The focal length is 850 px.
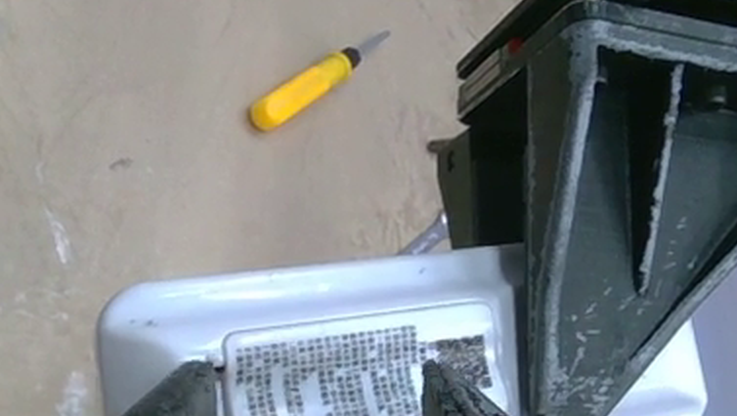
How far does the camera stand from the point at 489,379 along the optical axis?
0.171 m

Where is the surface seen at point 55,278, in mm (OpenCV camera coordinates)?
(-129, 29, 343)

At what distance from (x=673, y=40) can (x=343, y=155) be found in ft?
1.092

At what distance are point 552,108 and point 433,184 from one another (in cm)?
37.8

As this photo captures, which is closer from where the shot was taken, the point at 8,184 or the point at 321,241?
the point at 8,184

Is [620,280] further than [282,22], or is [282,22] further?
[282,22]

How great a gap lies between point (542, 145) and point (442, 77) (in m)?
0.437

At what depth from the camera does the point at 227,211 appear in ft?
1.384

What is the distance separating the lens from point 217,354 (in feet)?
0.510

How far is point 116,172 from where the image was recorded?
1.253 ft

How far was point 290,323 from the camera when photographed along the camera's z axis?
16.2 centimetres

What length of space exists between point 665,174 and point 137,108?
0.936 ft

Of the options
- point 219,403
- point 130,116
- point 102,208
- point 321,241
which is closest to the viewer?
point 219,403

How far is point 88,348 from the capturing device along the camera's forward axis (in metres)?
0.344

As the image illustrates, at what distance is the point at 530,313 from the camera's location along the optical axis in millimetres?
175

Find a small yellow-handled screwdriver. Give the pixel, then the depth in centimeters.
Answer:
(309, 83), 47.4 centimeters

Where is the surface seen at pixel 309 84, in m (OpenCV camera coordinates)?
(-0.033, -0.068, 0.474)

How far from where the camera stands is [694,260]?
18.5cm
